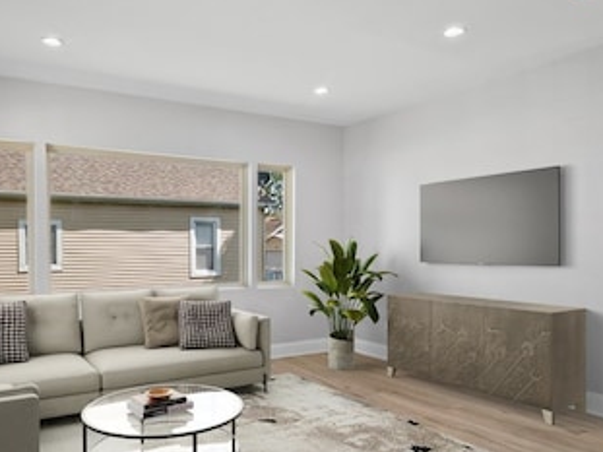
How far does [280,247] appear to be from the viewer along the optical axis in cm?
589

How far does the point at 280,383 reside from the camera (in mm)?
4481

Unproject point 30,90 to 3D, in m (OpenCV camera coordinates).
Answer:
(-2.32, -1.15, 4.30)

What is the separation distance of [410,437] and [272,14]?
2772 mm

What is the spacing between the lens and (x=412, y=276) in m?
5.38

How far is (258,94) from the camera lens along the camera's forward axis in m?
4.98

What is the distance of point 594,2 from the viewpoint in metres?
3.27

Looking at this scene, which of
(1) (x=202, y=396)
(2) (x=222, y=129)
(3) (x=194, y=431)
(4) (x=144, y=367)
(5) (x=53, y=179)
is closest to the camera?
(3) (x=194, y=431)

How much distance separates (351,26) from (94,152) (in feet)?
8.42

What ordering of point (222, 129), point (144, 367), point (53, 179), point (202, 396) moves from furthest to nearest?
point (222, 129)
point (53, 179)
point (144, 367)
point (202, 396)

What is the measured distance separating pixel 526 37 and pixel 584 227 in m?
1.44

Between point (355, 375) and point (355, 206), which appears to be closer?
point (355, 375)

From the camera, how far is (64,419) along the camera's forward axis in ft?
11.2

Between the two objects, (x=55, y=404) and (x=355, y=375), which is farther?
(x=355, y=375)

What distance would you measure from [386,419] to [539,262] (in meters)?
1.76

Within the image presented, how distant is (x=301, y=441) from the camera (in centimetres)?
316

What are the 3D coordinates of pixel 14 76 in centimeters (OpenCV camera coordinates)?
(-241, -124, 421)

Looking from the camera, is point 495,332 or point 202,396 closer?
point 202,396

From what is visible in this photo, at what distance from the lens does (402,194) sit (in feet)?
18.1

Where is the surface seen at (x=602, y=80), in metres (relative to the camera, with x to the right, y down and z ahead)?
(2.11, -1.02, 3.95)

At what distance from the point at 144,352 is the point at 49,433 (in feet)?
2.94

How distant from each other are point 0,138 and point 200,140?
1.82 metres

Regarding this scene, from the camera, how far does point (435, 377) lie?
4.40 m
